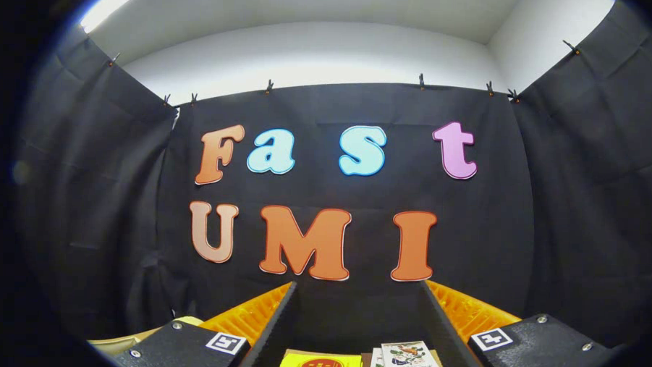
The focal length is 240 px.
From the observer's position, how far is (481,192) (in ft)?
2.726

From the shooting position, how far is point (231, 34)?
2.260 meters

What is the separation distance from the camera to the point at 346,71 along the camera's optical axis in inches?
75.48

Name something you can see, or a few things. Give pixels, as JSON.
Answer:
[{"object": "black cloth booth wall", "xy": [574, 205]}]

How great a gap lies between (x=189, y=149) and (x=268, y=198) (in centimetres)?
68.9

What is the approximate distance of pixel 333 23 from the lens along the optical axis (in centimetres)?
219.0

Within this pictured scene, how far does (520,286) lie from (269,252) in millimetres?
1050

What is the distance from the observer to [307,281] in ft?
2.730

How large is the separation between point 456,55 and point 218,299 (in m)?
3.150

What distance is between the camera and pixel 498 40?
67.66 inches

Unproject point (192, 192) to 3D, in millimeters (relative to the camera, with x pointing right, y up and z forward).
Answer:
(-719, -53, 1127)

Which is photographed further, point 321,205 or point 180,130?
point 180,130

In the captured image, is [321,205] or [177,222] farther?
[177,222]

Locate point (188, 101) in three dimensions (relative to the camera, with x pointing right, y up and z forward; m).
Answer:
(-1.098, 0.721, 1.533)

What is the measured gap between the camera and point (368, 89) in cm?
110.1

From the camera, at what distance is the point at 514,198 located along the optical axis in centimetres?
78.3

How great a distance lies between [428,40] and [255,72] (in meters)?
1.942

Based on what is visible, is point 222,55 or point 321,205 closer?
point 321,205
